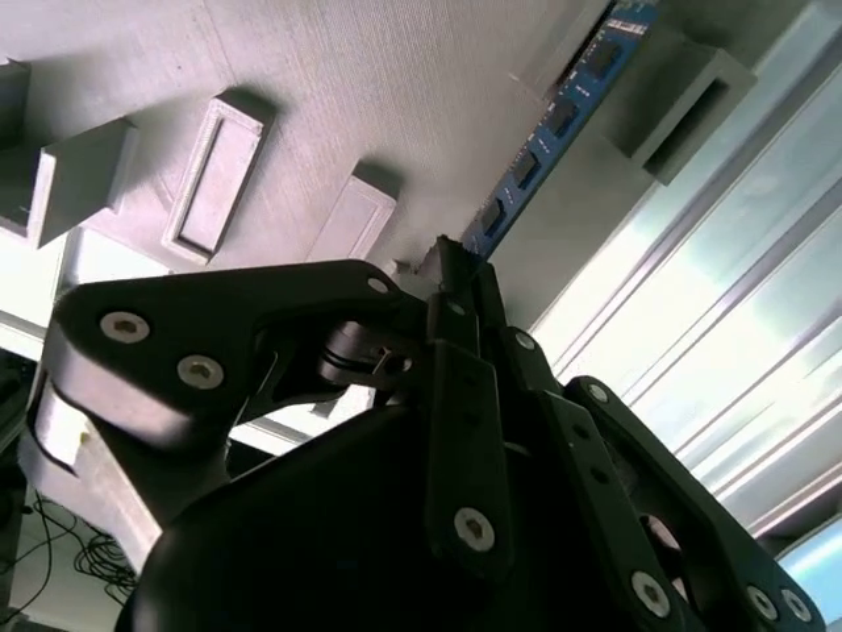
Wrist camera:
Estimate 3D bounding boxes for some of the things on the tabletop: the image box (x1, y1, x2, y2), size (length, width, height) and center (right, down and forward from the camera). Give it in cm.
- gray slotted block: [25, 118, 137, 248], [3.1, 0.9, 3.8], [-10.4, -4.2, 16.0] cm

